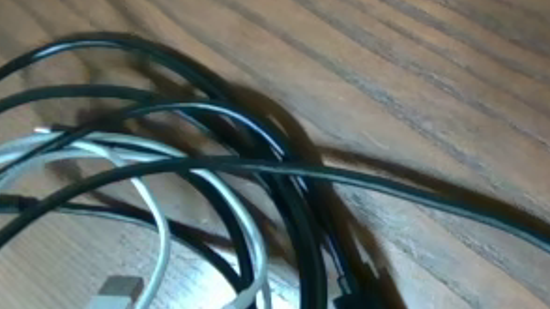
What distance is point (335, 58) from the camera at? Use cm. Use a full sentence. In camera coordinates, point (335, 58) has a depth of 19.9 cm.
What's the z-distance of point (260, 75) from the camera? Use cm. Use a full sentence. Point (260, 75) has a depth from the camera of 20.9 cm.
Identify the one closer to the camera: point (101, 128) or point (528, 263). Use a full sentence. Between point (101, 128) and point (528, 263), the one more in the foreground is point (528, 263).
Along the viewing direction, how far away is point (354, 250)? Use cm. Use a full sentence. The camera is separated from point (354, 250) by 20.0 cm.
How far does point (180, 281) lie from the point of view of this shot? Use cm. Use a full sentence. Measured from the camera, point (180, 281) is 22.7 cm away.
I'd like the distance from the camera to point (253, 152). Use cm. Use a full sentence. Point (253, 152) appears at a camera distance of 20.9 cm.
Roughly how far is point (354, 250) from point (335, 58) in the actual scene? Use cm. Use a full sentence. The distance separating point (354, 250) and point (335, 58) is roughly 6.2 cm.
